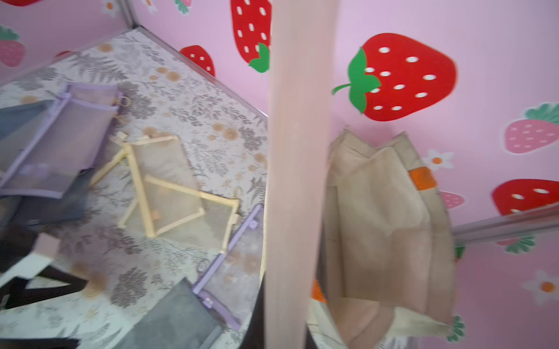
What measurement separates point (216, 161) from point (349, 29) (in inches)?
15.93

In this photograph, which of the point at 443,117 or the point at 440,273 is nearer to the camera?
the point at 440,273

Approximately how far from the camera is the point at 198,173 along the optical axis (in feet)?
1.619

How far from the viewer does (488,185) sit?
0.421m

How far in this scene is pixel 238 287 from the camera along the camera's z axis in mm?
408

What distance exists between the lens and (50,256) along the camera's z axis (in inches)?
8.94

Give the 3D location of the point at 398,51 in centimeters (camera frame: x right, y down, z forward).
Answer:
(22.4, -20.4, 35.7)

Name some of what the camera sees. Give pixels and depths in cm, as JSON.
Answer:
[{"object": "bag", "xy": [387, 230], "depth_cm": 42.0}]

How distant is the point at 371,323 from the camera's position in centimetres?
24.7

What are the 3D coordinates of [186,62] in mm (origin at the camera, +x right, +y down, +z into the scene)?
(-299, -339, 656)

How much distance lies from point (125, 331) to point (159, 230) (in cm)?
16.5

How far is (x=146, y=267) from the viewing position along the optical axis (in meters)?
0.387

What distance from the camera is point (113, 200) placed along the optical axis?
42.3cm

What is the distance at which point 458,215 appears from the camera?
1.667 feet

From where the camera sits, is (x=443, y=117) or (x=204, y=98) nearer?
(x=443, y=117)

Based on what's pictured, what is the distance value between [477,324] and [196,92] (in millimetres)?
862

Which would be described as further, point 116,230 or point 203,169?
point 203,169

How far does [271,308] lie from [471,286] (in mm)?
624
